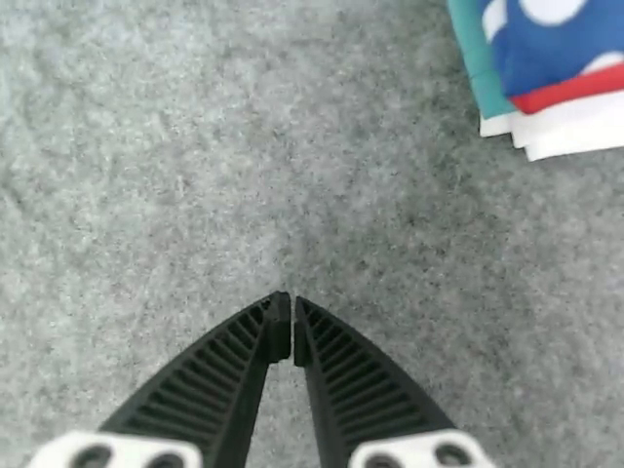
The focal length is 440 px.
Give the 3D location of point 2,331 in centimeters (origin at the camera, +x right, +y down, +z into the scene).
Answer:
(-10.8, 3.3, 14.9)

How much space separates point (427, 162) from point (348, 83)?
0.036 meters

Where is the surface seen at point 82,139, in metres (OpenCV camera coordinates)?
(-0.082, -0.033, 0.152)

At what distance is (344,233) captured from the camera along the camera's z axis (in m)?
0.139

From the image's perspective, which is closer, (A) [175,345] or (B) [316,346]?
(B) [316,346]

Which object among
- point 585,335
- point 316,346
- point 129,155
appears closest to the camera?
point 316,346

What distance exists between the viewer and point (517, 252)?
13.3cm

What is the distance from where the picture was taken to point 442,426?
8.2 centimetres

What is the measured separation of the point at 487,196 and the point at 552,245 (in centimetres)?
2.4

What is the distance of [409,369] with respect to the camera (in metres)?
0.134

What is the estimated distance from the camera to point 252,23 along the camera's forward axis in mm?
148

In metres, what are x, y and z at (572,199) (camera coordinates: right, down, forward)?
(0.075, -0.011, 0.132)

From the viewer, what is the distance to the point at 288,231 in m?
0.141

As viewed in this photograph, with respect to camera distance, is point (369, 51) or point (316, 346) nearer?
point (316, 346)

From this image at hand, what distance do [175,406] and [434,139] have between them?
0.104 m

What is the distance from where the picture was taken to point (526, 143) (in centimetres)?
11.5

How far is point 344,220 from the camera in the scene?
14.0cm

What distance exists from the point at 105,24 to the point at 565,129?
0.494 ft

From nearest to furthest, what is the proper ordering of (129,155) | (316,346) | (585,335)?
1. (316,346)
2. (585,335)
3. (129,155)

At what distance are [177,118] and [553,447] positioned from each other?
155 millimetres

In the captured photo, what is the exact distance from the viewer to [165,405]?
86 mm

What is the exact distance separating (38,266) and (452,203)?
13.9cm

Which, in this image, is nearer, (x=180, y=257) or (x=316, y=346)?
(x=316, y=346)
